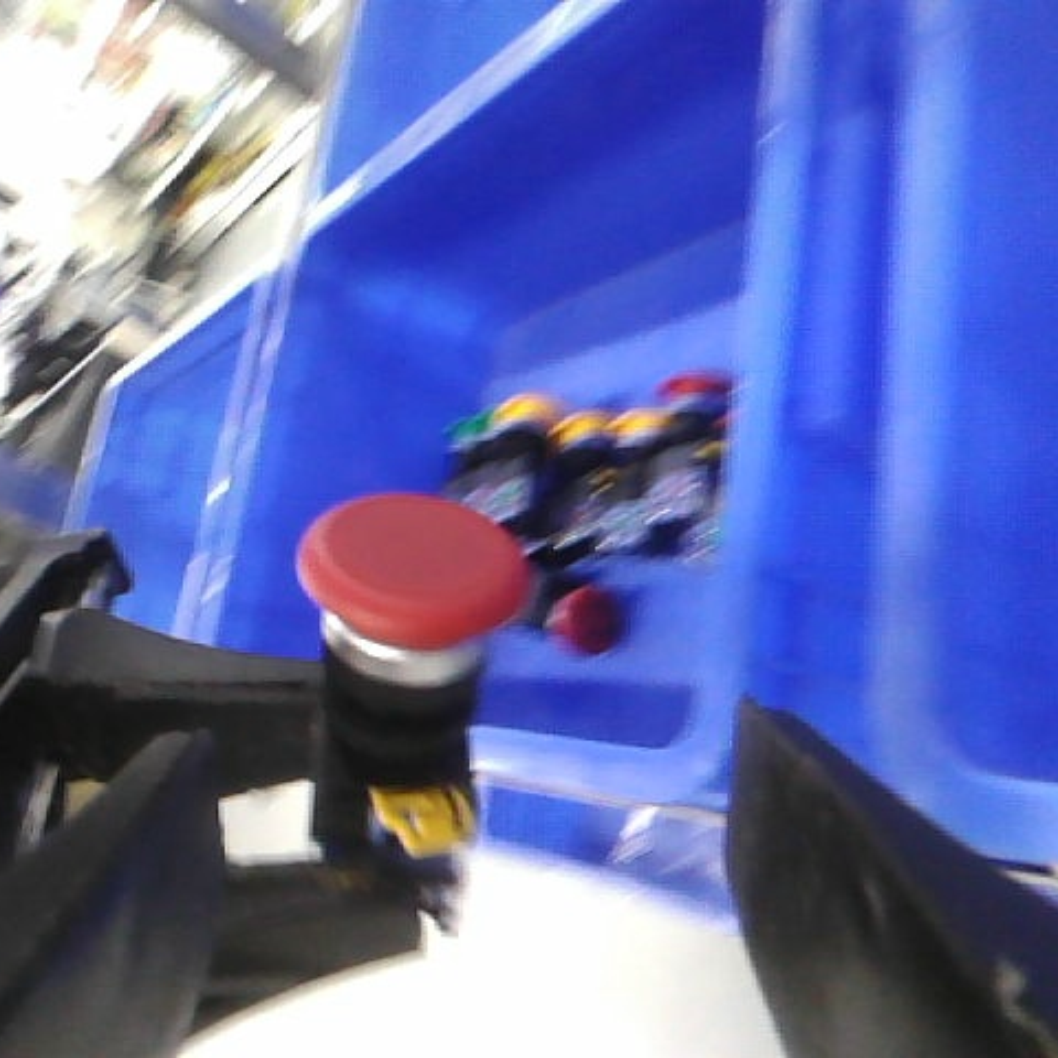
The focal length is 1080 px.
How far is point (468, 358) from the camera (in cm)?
75.9
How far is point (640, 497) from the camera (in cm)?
55.9
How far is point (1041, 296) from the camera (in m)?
0.283
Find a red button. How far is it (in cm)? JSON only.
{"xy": [417, 571], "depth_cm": 17.1}
